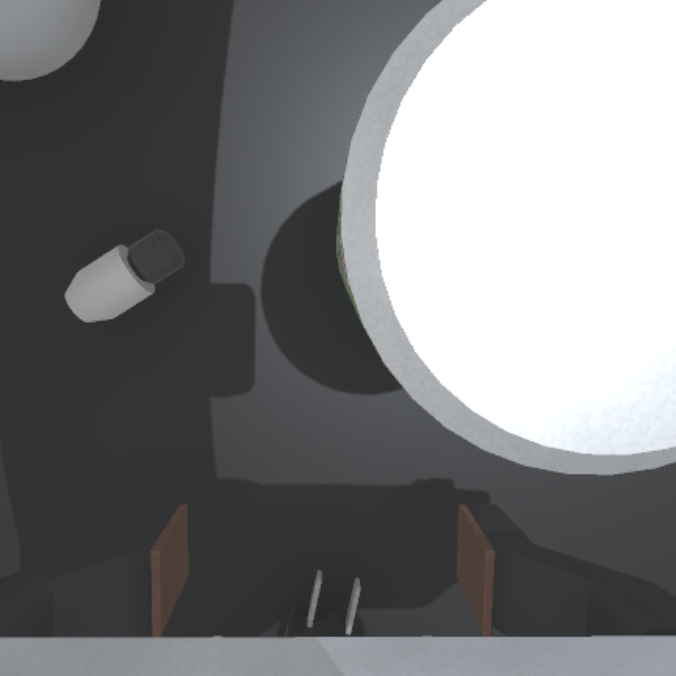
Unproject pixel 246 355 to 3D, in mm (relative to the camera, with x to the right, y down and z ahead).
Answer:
(-30, 6, 194)

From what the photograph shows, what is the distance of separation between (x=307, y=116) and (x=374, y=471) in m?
0.12

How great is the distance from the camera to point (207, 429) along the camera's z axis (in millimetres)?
197

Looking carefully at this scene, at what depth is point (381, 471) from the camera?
19.9cm

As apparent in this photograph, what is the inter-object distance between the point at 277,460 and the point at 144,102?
12.3cm

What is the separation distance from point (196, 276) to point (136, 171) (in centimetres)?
3.8

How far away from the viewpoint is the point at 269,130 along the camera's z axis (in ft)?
0.60

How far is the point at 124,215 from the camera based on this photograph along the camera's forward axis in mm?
188

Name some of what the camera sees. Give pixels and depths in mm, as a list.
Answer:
- can (576, 205): 68 mm
- plug (124, 277): 173 mm

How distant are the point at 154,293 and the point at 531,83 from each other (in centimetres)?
15.0

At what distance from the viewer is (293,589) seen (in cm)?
20.4

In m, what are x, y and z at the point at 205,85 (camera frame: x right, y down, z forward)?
(-0.041, -0.079, 0.183)

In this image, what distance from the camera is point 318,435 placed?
19.7cm

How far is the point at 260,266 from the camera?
19.0 centimetres

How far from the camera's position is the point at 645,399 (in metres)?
0.07
